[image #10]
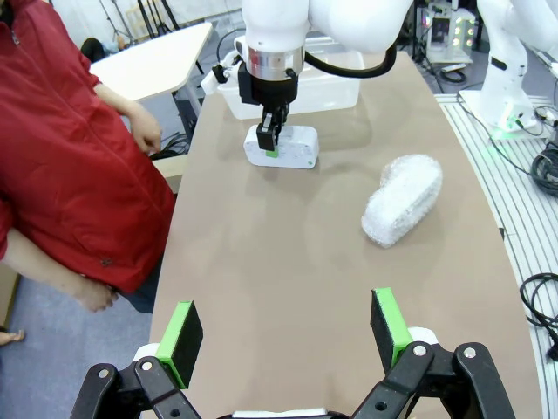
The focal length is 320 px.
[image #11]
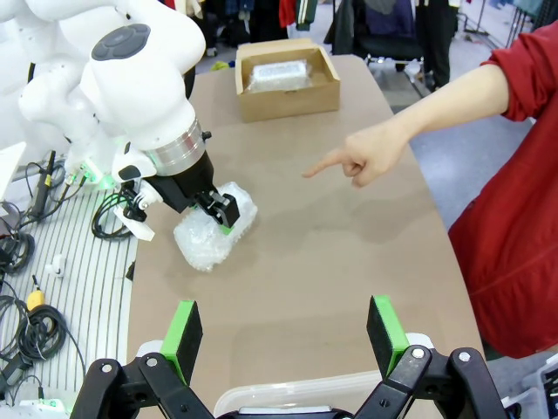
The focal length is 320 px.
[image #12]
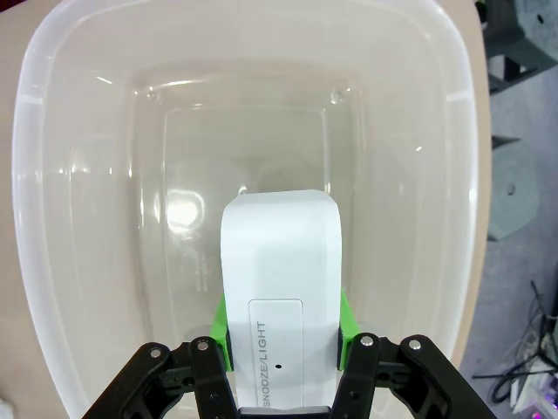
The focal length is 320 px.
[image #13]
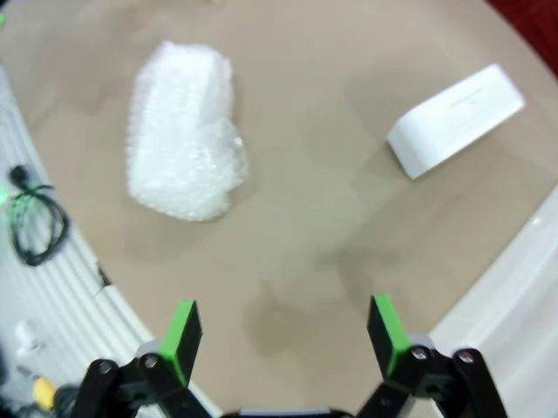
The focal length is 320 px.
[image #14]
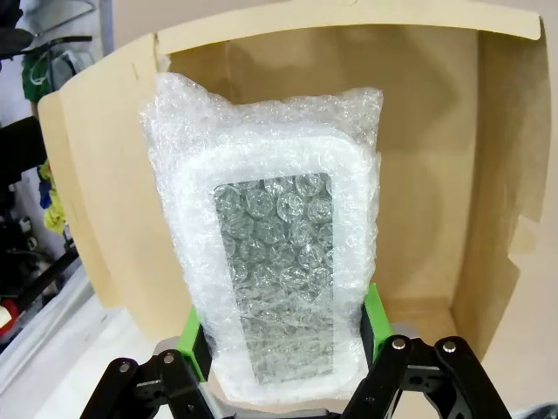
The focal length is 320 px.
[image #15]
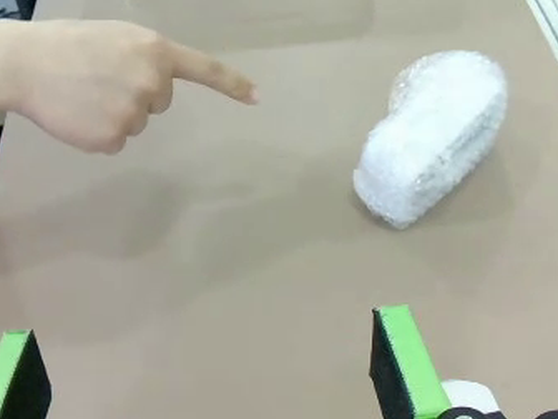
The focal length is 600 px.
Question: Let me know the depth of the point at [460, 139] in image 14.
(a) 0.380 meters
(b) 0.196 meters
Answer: b

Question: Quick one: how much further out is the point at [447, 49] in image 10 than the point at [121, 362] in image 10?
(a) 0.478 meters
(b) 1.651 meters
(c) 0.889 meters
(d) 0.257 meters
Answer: c

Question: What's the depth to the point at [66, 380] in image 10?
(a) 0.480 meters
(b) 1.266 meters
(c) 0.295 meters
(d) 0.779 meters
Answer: b

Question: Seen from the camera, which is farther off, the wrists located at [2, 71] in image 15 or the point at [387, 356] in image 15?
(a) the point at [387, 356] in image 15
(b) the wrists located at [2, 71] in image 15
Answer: b

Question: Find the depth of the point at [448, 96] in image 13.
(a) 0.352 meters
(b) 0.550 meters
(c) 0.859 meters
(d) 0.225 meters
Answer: d

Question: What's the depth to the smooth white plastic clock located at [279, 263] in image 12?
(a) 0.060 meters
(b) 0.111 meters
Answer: b

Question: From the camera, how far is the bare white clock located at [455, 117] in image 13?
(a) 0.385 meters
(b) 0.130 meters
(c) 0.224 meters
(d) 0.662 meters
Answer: c

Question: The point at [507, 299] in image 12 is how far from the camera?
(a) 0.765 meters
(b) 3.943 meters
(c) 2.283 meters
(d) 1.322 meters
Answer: d

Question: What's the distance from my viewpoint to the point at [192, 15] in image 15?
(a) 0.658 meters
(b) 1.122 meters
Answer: a

